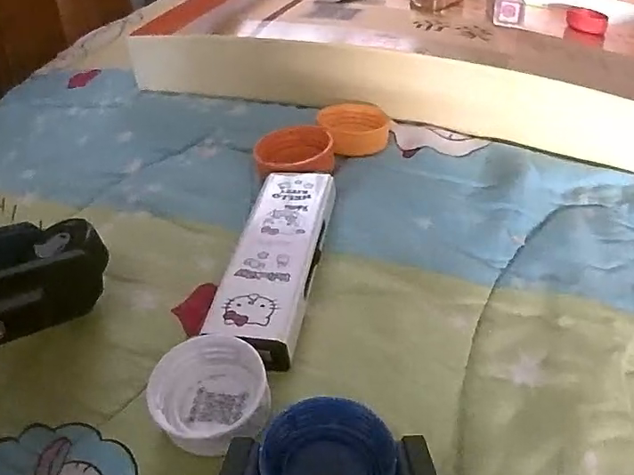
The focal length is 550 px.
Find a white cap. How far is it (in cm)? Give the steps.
Location: (209, 395)
Edges: (154, 423), (262, 364)
Span in pixels = √((262 - 154)² + (423 - 364)²) = 123 px
Real span ≈ 3.1 cm
Distance from the camera = focal length × real span / span in pixels = 550 × 3.1 / 123 = 13.9 cm
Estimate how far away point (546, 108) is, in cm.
19.8
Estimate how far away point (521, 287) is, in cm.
16.3
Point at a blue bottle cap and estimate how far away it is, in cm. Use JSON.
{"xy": [329, 473], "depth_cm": 11.5}
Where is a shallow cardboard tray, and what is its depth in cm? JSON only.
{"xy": [432, 91], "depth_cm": 21.4}
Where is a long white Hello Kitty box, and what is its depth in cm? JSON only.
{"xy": [276, 257], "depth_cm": 16.3}
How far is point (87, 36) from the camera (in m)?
0.34
